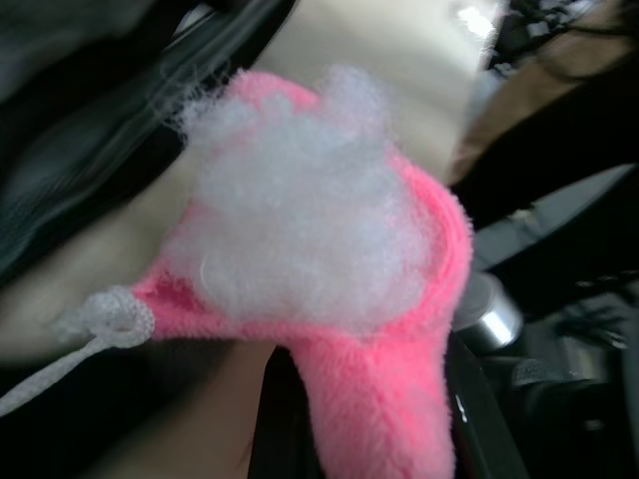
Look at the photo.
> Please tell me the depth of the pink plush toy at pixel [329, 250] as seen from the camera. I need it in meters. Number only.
0.057
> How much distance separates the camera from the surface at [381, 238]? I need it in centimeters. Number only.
6.0
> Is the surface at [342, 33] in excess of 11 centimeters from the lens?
yes
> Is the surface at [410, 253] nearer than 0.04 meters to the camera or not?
no
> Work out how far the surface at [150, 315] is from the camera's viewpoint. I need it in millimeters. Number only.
65
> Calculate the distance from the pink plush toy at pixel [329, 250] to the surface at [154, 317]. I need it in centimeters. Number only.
3.2
